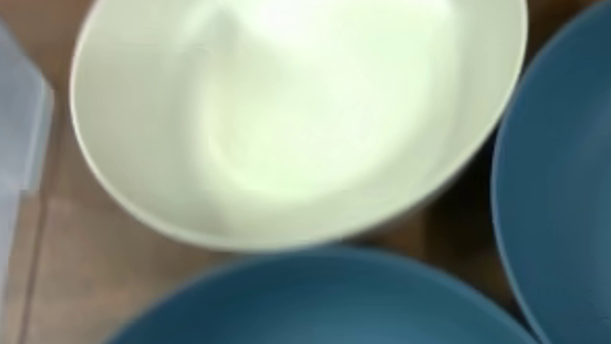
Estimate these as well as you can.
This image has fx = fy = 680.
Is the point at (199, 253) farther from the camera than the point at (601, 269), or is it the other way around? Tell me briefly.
The point at (199, 253), by depth.
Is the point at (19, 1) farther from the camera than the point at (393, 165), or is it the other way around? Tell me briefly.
The point at (19, 1), by depth.
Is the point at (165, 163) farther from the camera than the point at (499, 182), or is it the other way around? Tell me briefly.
The point at (165, 163), by depth.
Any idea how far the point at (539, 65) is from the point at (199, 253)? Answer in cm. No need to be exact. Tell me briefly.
Around 17 cm.
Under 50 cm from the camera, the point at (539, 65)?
yes
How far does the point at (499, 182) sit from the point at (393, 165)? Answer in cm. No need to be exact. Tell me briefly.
Somewhere around 7 cm.
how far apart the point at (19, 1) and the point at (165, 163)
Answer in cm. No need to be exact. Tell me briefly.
Roughly 17 cm.
